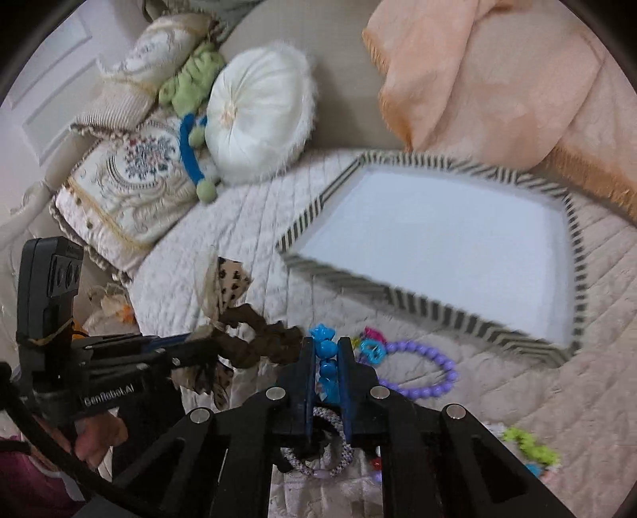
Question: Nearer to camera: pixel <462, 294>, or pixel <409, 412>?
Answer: pixel <409, 412>

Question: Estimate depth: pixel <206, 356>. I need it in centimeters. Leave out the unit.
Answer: 16.4

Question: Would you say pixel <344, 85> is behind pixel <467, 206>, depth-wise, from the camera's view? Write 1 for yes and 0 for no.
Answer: 1

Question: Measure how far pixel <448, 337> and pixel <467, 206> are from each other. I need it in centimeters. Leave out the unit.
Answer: 17.6

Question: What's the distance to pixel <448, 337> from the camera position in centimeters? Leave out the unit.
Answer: 18.6

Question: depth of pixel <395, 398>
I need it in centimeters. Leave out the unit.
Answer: 7.1

